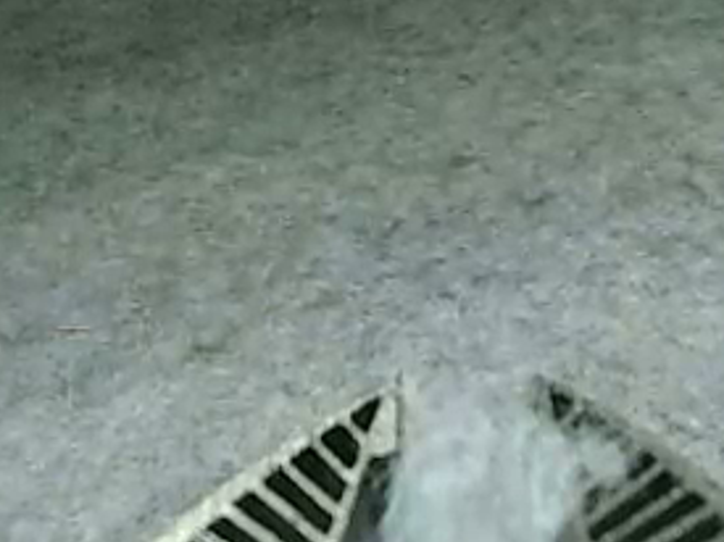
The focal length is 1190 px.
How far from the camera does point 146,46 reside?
1.260ft

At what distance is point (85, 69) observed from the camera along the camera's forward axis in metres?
0.38

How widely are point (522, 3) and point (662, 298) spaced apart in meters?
0.14

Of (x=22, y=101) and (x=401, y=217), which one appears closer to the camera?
(x=401, y=217)

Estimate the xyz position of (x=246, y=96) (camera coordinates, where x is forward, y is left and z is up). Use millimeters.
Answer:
(359, 35, 53)

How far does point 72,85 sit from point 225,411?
14.6 centimetres

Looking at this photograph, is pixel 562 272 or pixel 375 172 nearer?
pixel 562 272

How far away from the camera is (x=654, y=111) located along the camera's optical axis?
33.8cm

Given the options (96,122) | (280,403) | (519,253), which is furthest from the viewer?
(96,122)

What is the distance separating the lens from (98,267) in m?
0.31

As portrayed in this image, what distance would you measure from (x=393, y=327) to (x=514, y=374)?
3.2 centimetres

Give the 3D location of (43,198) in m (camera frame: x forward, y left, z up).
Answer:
(0.331, 0.086, 0.020)

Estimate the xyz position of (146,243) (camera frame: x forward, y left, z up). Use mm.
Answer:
(313, 56, 7)

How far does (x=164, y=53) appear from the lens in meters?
0.38

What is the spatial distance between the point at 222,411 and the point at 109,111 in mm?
127

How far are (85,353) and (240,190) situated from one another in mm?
66

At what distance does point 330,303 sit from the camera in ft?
0.96

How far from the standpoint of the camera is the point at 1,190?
33.5 centimetres

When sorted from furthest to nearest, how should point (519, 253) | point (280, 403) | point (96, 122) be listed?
point (96, 122), point (519, 253), point (280, 403)

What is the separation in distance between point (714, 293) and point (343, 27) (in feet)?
0.53

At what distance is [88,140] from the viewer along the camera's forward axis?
0.35 meters

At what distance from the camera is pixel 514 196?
315 millimetres
